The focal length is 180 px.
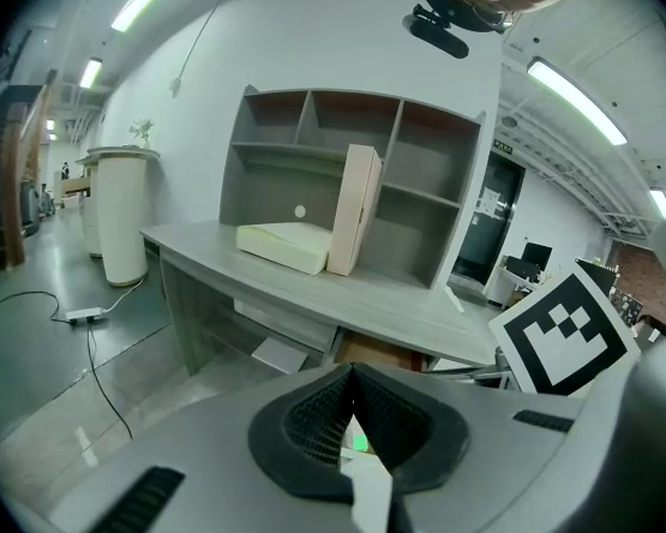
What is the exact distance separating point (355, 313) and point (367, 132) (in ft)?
2.088

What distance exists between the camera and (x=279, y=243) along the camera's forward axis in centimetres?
43.7

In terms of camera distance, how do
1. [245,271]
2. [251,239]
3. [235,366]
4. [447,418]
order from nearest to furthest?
[447,418] → [245,271] → [251,239] → [235,366]

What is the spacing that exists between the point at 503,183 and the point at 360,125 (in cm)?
354.0

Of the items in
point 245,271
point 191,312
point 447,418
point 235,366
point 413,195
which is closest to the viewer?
point 447,418

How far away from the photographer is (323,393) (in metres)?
0.073

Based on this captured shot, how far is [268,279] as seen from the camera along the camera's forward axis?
36.4 cm

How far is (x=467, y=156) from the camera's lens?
453mm

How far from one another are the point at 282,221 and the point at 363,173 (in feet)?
1.551

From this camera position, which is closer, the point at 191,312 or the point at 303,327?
the point at 303,327

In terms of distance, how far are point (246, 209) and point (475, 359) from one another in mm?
964

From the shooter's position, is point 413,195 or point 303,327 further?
point 413,195

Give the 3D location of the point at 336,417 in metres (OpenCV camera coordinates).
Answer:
(0.001, 0.082, 0.081)

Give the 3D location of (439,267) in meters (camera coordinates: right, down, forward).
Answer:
(0.333, -0.001, 0.510)

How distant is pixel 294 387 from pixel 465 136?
2.570ft

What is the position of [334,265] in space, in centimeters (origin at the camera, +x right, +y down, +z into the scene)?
(0.3, -0.2, 46.9)

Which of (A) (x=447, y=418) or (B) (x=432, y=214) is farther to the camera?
(B) (x=432, y=214)

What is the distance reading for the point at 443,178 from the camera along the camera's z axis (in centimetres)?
53.8

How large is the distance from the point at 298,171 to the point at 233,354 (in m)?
0.990

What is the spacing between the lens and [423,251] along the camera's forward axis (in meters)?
0.623

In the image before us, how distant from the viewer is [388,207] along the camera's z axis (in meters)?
0.623

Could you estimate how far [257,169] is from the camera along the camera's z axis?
0.735 m

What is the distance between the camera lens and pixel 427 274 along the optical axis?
0.592m
